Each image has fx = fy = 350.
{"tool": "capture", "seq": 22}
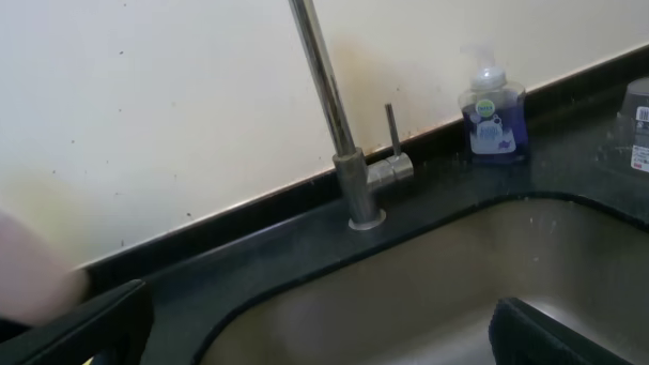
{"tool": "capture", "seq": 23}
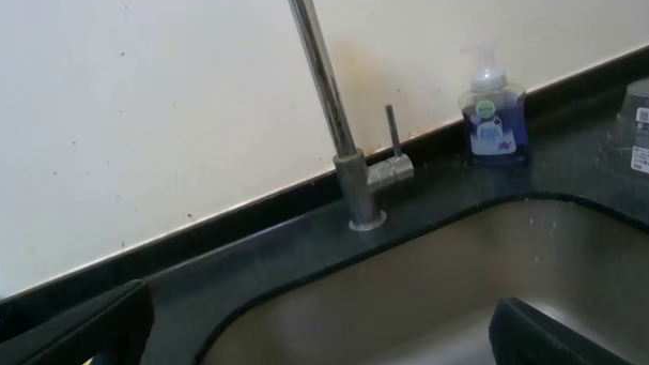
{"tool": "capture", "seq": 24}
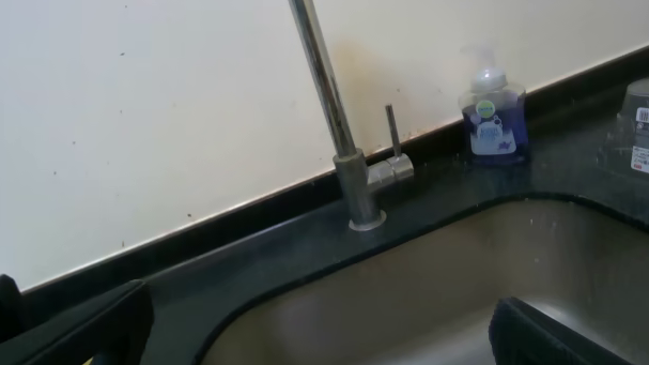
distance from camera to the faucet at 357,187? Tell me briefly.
Depth: 0.422 metres.
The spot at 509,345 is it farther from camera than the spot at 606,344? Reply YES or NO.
NO
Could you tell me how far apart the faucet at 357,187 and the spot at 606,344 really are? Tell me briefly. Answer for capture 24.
Around 0.317 metres.
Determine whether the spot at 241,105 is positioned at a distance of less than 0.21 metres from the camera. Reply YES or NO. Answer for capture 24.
NO
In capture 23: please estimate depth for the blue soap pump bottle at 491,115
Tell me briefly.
Around 0.463 metres.
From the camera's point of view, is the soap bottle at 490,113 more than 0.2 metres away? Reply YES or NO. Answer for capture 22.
YES
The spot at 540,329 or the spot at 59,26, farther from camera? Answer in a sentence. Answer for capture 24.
The spot at 59,26 is further.
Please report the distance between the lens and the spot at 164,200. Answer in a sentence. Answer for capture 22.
I'd estimate 0.486 metres.
